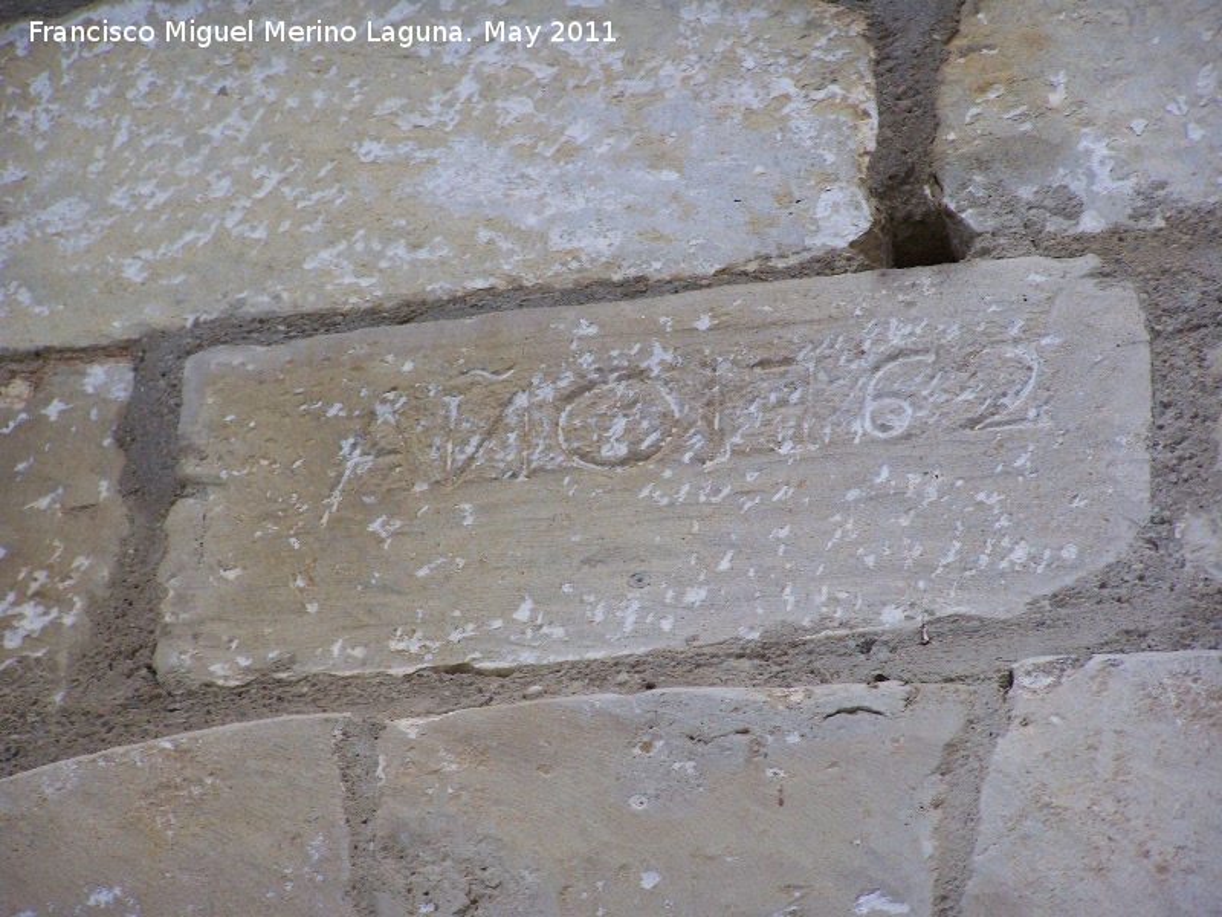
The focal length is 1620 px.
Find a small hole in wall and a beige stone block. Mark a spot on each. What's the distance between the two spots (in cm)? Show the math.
Small hole in wall: pixel (929, 236), depth: about 98.4 cm
Beige stone block: pixel (653, 473), depth: about 94.7 cm
Offset in the image plane: about 22.2 cm
Depth offset = 98.4 - 94.7 = 3.7 cm
Distance = sqrt(offset in the image plane^2 + depth offset^2) = sqrt(22.2^2 + 3.7^2) = 22.5 cm
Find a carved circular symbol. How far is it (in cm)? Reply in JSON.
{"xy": [617, 424], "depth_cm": 95.6}
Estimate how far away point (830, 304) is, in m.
0.958
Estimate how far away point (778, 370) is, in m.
0.951
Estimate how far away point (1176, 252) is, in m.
0.938
